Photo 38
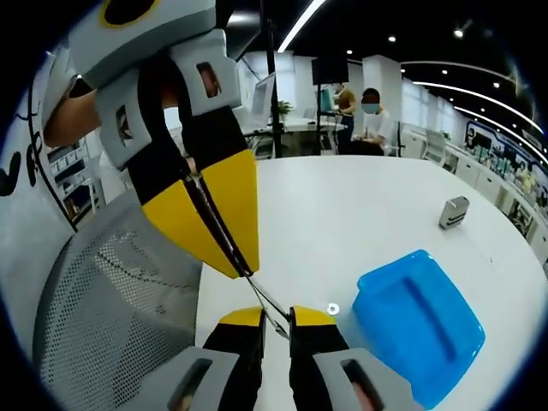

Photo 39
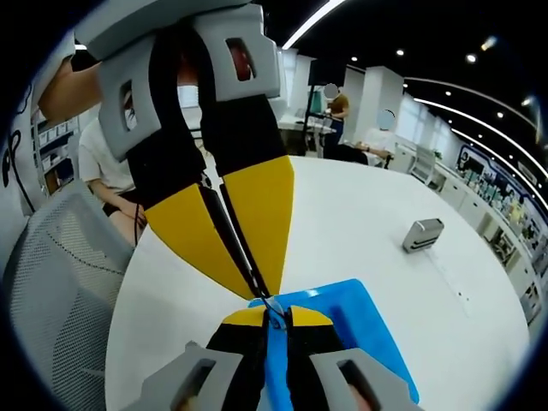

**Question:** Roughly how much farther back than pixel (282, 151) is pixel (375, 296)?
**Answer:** 16.9 centimetres

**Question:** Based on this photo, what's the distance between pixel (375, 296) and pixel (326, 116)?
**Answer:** 181.4 centimetres

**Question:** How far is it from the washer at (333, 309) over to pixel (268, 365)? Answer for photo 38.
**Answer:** 10.0 centimetres

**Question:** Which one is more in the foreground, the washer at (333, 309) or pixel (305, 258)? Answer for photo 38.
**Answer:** The washer at (333, 309)

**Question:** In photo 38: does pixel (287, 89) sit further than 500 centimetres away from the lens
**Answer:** No

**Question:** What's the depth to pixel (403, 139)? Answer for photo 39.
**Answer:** 345.5 centimetres

